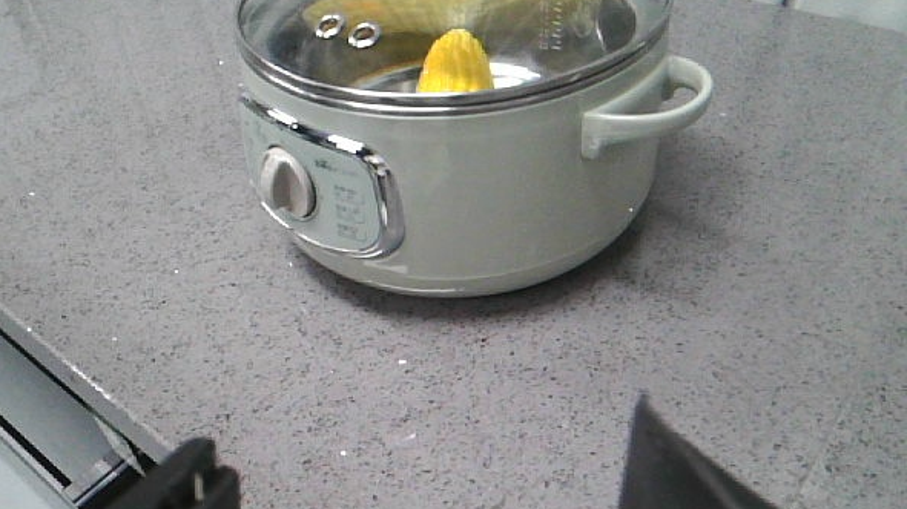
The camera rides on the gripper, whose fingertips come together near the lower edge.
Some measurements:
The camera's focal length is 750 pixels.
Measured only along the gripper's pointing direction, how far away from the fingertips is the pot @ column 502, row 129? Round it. approximately 10 inches
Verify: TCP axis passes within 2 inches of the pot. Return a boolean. true
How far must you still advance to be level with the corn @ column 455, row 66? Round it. approximately 15 inches
